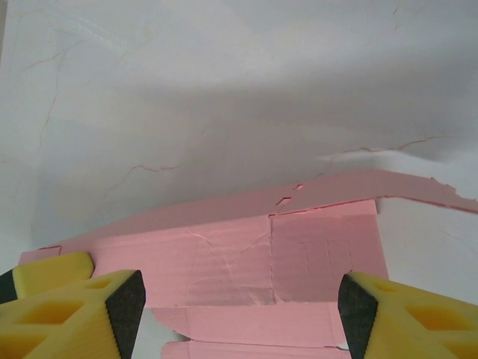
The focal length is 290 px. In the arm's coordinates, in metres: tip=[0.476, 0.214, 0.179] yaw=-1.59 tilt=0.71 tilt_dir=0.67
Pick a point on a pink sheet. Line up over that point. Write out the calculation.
Pink sheet: pixel (246, 258)
Where the gripper would land: (282, 262)
Offset right in the image ≈ -0.017 m
Offset up in the image ≈ 0.001 m
Image right, in the arm's axes = (cos(yaw), sin(yaw)) = (cos(-1.59), sin(-1.59)) = (-0.019, -1.000)
Image up, in the arm's axes = (-sin(yaw), cos(yaw)) = (1.000, -0.019)
Move = offset right * image right + offset up * image up = -0.017 * (-0.019, -1.000) + 0.001 * (1.000, -0.019) = (0.001, 0.017) m
Target = tip + move = (0.476, 0.214) + (0.001, 0.017) = (0.477, 0.231) m
Distance to move = sqrt(0.001^2 + 0.017^2) = 0.017 m
Already lined up (within 0.02 m)? 0.017 < 0.02, so yes
